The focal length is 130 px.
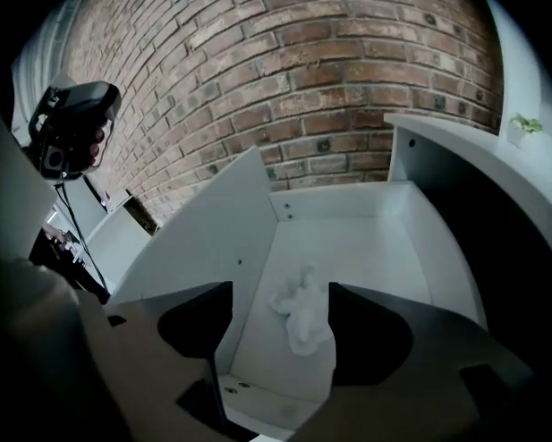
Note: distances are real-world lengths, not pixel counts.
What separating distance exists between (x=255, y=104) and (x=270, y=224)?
314mm

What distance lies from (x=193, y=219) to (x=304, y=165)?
346 millimetres

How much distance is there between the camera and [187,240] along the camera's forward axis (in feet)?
0.407

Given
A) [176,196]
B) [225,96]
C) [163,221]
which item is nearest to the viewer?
[225,96]

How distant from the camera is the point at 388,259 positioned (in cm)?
19.1

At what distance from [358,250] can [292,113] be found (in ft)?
1.155

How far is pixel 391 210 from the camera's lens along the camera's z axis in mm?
231

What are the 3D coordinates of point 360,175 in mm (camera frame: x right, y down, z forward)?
(254, -136, 358)

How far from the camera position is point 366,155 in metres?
0.310

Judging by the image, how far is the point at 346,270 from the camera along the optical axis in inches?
8.20

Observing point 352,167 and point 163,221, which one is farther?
point 163,221

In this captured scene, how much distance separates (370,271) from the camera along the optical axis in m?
0.192

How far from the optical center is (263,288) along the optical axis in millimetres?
234

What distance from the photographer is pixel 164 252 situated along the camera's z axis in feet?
0.328

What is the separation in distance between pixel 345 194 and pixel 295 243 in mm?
143

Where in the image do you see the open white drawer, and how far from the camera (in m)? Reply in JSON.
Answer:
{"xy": [358, 243], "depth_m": 0.235}

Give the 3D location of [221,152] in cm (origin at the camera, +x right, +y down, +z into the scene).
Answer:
(-18.3, -22.8, 40.6)

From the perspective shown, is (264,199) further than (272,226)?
No

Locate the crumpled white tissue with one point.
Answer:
(299, 312)
